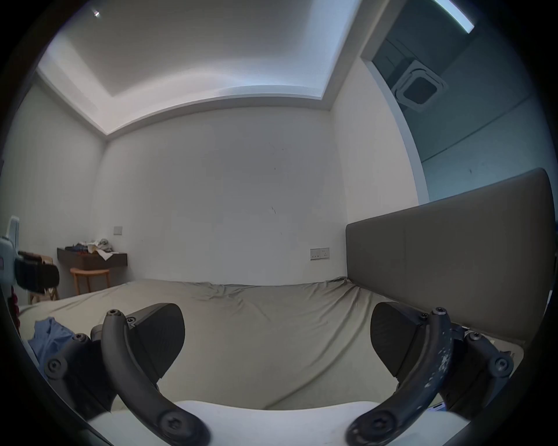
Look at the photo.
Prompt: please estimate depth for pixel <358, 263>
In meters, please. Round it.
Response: About 1.17 meters.

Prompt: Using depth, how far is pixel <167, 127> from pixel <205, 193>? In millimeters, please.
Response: About 1137 millimeters.

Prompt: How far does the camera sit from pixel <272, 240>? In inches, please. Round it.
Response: About 56 inches.

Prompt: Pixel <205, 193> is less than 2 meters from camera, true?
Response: Yes.

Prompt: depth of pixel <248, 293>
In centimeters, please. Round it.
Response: About 113 centimeters.

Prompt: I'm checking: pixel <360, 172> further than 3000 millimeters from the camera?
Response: No.

